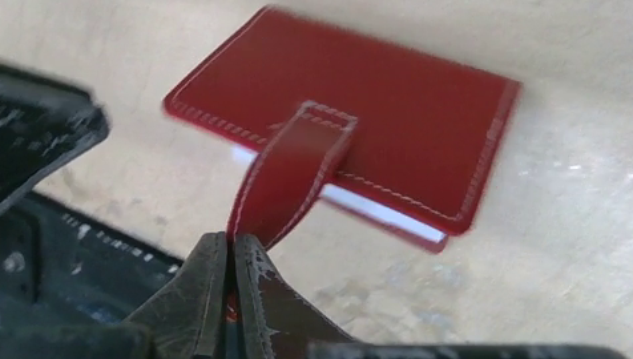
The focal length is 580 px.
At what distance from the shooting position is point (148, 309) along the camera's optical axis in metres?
0.091

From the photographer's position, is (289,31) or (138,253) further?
(138,253)

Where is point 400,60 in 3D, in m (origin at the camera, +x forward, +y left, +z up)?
(0.219, -0.031, 0.044)

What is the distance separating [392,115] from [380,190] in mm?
35

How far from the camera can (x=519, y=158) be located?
23.1 cm

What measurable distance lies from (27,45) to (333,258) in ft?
0.711

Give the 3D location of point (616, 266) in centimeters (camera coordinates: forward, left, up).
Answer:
(23.1, -11.0, -3.2)

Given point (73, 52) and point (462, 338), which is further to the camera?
point (73, 52)

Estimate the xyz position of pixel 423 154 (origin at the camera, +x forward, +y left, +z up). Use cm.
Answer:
(18.2, -3.2, 0.8)

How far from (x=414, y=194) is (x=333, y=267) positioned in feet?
0.399

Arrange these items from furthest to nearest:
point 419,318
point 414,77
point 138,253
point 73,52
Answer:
1. point 138,253
2. point 73,52
3. point 419,318
4. point 414,77

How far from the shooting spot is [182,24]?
270 millimetres

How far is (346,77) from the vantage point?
0.207 meters

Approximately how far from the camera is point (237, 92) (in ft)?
0.634

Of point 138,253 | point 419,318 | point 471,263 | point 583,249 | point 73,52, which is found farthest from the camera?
point 138,253

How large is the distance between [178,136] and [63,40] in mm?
90

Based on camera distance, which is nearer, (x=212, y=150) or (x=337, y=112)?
(x=337, y=112)

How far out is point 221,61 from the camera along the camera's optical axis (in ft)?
0.674

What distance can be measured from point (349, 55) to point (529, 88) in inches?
2.61

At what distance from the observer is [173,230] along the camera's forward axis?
32.1 cm

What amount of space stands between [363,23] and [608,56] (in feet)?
0.285

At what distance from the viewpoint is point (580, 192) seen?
22.6 centimetres

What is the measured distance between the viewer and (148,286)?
13.44 inches
